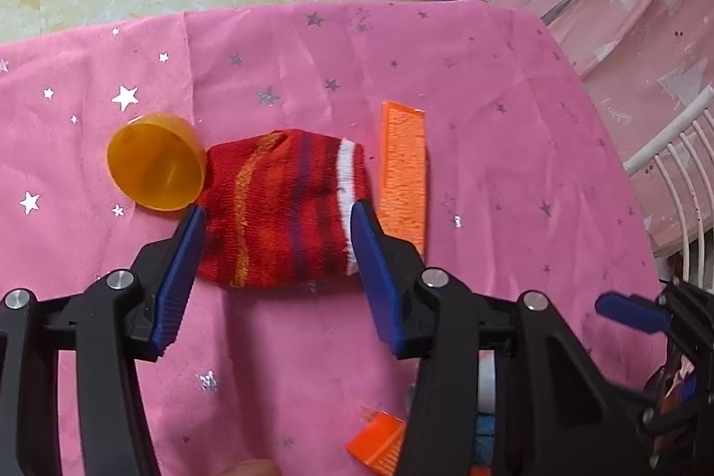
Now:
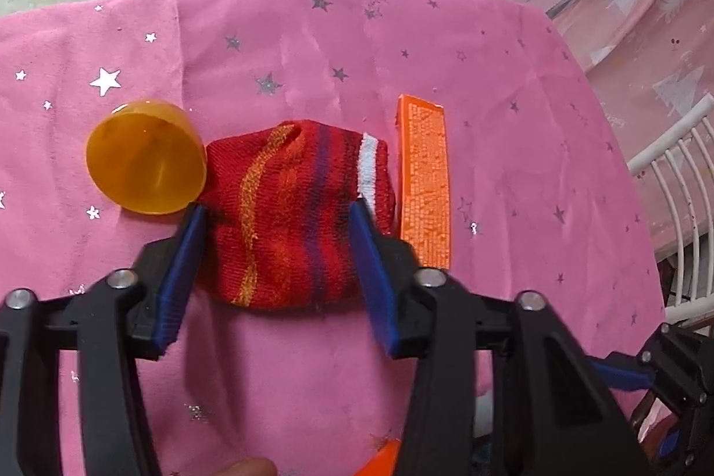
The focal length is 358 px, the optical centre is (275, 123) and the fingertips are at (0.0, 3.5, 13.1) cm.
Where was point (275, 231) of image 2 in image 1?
[263, 219]
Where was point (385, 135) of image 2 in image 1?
[370, 137]
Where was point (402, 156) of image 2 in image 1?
[382, 154]
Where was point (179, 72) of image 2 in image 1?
[189, 88]
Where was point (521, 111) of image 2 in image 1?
[508, 111]
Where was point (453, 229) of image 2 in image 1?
[434, 221]
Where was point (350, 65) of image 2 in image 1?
[342, 77]
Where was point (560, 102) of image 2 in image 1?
[548, 102]
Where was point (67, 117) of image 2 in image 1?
[91, 129]
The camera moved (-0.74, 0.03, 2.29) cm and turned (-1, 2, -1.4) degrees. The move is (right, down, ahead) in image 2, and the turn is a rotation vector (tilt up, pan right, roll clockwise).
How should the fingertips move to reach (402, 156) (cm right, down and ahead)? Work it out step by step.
Same point in image 1: (382, 154)
Lens distortion: small
Corrected for the turn = (382, 154) rotated by (1, -2, 1.4) degrees = (368, 150)
Disparity in x = 368 - 402 = -34 px
Pixels from centre = 368 - 275 = 93 px
Depth = (focal length * move right - pixels from centre * move ahead) / disparity = (358 * (-0.74) - 93 * 2.29) / (-34) = (-264.92 - 212.97) / (-34) = -477.89 / (-34) = 14.1 cm
Right of the camera: about 5.2 cm
Down from the camera: about 1.4 cm
From the fingertips = (right, down, depth) - fingertips = (5.2, 1.4, 14.1) - (0.0, 3.5, 13.1) = (5.2, -2.1, 1.0) cm
Between the fingers? no
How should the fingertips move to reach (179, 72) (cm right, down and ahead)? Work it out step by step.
Same point in image 1: (189, 88)
Lens distortion: small
Corrected for the turn = (189, 88) rotated by (1, -2, 1.4) degrees = (176, 79)
Disparity in y = 79 - 72 = 7 px, too small to triangulate
Estimated depth: about 16.0 cm
Right of the camera: about -4.5 cm
Down from the camera: about -2.4 cm
From the fingertips = (right, down, depth) - fingertips = (-4.5, -2.4, 16.0) - (0.0, 3.5, 13.1) = (-4.5, -5.9, 2.9) cm
Between the fingers? no
